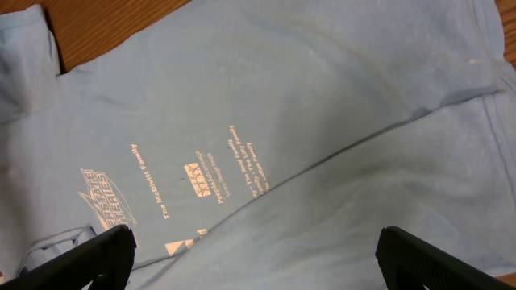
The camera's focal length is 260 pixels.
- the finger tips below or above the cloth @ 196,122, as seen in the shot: below
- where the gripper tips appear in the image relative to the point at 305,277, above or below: above
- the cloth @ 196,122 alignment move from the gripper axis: left by 6.6 cm / down by 2.5 cm
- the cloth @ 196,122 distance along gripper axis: 19.7 cm
